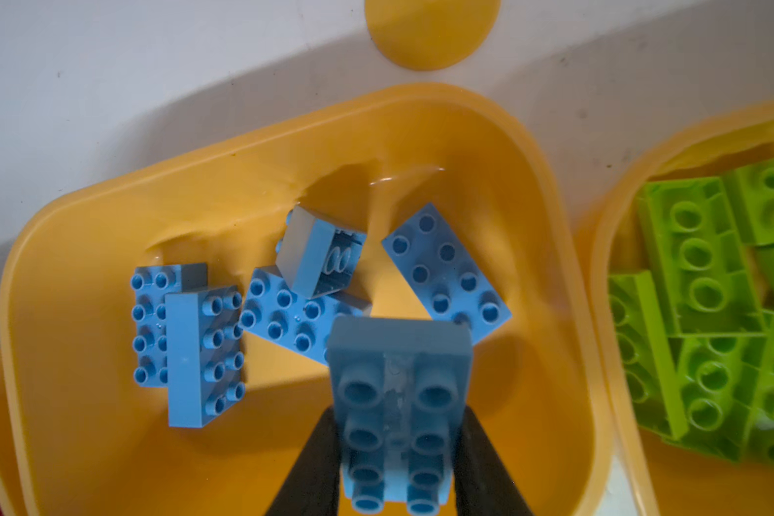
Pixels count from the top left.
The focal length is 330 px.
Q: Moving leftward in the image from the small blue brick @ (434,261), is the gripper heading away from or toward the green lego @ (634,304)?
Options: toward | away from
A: away from
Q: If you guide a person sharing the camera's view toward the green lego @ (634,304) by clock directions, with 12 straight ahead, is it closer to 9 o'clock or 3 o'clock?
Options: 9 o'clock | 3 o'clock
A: 3 o'clock
